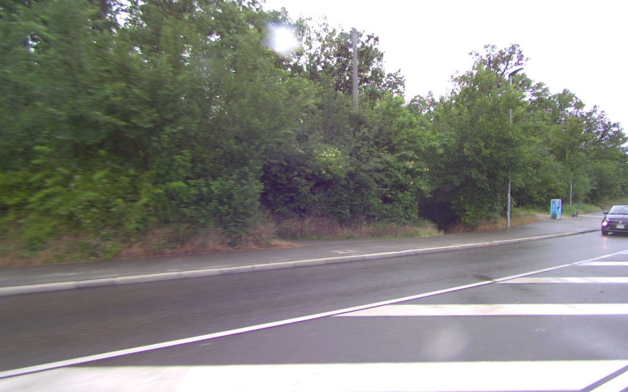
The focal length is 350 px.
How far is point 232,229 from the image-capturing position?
414 inches

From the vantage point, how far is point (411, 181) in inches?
644

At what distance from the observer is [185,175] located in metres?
10.2

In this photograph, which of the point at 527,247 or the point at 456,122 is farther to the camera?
the point at 456,122

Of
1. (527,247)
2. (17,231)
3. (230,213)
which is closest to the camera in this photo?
(17,231)

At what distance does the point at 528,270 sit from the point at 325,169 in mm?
8589

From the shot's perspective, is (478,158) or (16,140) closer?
(16,140)

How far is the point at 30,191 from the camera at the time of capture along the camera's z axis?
878cm

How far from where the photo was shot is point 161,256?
9.21m

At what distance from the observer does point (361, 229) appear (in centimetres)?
1457

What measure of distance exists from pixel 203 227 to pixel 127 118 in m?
3.38

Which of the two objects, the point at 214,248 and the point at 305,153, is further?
the point at 305,153

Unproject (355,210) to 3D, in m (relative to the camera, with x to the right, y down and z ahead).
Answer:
(1.80, 0.61, 15.55)

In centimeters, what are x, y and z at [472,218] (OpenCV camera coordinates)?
(853, 118, 1910)

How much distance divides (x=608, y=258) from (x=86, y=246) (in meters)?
13.3

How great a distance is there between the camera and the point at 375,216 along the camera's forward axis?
1630cm

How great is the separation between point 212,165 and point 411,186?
955 centimetres

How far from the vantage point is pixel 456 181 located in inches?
715

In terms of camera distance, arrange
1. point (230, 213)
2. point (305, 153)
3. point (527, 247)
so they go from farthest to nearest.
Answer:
point (305, 153), point (527, 247), point (230, 213)

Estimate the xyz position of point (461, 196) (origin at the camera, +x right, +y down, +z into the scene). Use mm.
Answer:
(8009, 9, 19374)

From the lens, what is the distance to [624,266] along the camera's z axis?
8202mm

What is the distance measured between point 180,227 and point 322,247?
396cm

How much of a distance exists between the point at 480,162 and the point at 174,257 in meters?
14.6
